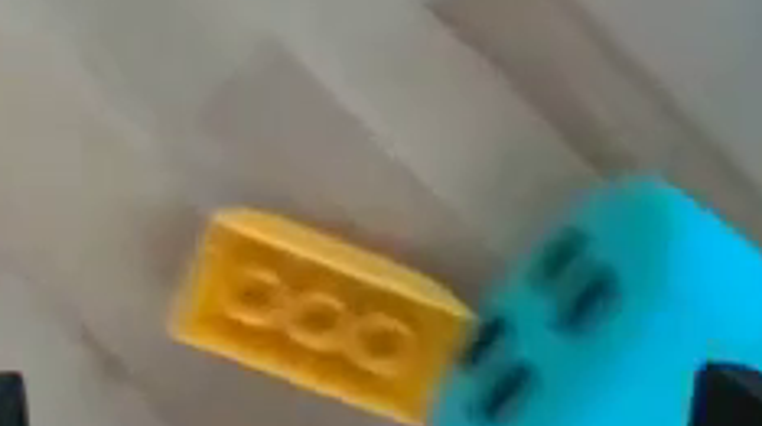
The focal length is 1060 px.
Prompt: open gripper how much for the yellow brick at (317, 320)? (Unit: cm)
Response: 3.6

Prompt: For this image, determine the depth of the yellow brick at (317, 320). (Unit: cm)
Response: 25.3

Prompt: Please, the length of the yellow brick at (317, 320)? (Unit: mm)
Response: 65

